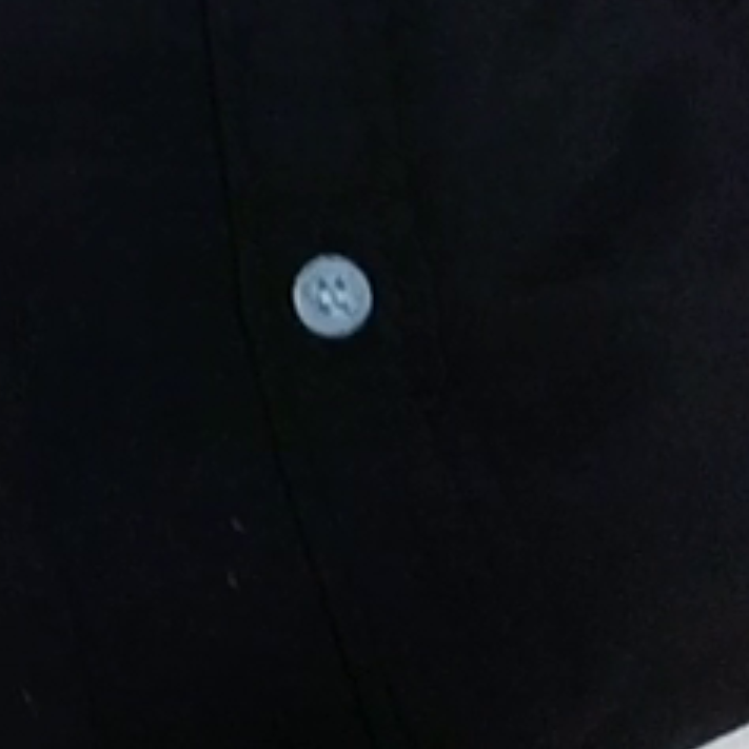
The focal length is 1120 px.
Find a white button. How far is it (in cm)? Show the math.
Position in the image: (330, 295)
Endpoints: (333, 257), (333, 336)
Span in pixels = 336 - 257 = 79 px
Physical span ≈ 1.2 cm
Depth = focal length · physical span / span in pixels = 1120 · 1.2 / 79 = 17.0 cm
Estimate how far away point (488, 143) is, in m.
0.18
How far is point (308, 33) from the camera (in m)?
0.17
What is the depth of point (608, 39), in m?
0.20
